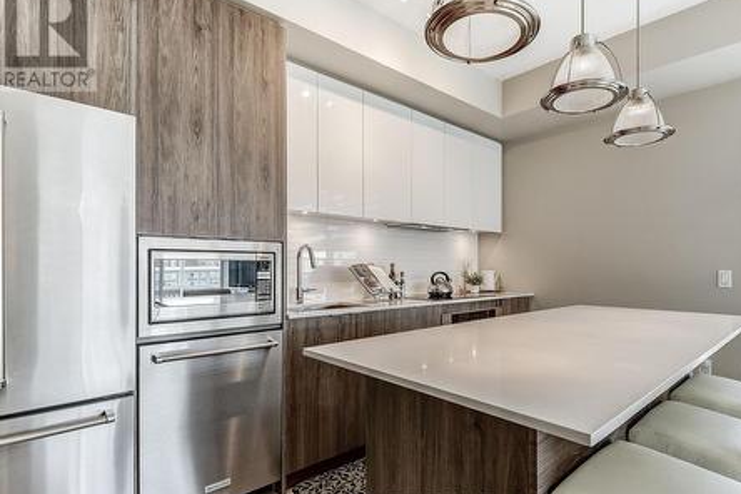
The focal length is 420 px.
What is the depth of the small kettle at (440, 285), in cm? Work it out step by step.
Edges: (440, 271), (440, 299)
Physical size ~ 23.9 cm
Size in the image = 299 - 271 = 28 px
Depth = focal length * physical size / size in the image = 420 * 23.9 / 28 = 358.5 cm
